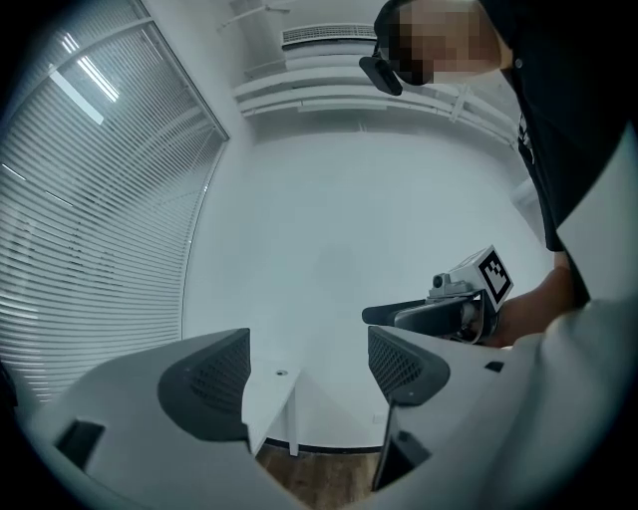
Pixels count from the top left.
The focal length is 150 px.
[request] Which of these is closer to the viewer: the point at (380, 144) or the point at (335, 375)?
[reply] point at (335, 375)
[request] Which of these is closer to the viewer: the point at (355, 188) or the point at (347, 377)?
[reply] point at (347, 377)
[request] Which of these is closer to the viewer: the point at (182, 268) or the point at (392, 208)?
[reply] point at (182, 268)
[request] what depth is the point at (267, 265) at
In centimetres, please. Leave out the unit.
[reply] 96
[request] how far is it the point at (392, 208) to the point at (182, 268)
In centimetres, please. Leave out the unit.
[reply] 133
